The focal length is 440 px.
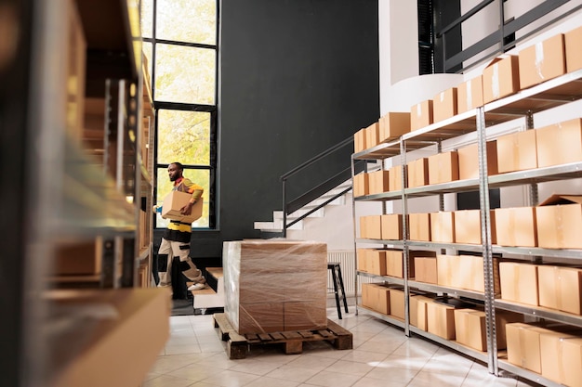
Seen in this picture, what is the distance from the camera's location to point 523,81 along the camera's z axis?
351 cm

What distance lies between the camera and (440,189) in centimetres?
468

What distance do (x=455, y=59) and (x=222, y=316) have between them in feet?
20.5

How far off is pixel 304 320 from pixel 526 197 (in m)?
2.84

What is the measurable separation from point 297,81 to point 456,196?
4029 millimetres

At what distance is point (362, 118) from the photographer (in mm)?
9328

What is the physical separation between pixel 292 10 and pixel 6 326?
940 centimetres

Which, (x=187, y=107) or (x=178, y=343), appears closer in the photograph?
(x=178, y=343)

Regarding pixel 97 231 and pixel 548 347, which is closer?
pixel 97 231

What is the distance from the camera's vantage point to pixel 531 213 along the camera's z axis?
3385 millimetres

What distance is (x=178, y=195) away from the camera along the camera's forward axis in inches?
226

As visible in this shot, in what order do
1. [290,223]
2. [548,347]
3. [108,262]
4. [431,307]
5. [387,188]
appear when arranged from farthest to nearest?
1. [290,223]
2. [387,188]
3. [431,307]
4. [548,347]
5. [108,262]

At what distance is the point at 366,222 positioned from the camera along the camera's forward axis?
604 cm

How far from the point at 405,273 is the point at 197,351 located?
2430 millimetres

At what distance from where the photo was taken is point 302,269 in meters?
4.48

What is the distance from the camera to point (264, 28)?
8.68 meters

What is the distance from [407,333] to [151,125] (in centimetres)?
351

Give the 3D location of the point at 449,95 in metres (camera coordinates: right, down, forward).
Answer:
(1.59, -0.99, 4.44)

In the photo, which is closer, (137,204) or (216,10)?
(137,204)

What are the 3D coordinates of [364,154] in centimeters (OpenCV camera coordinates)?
(102, -54, 610)

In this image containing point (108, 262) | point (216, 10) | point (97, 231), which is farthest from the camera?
point (216, 10)

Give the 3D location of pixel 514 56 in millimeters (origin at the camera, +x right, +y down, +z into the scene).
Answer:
(1833, -1128, 3623)

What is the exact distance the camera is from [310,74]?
29.5ft
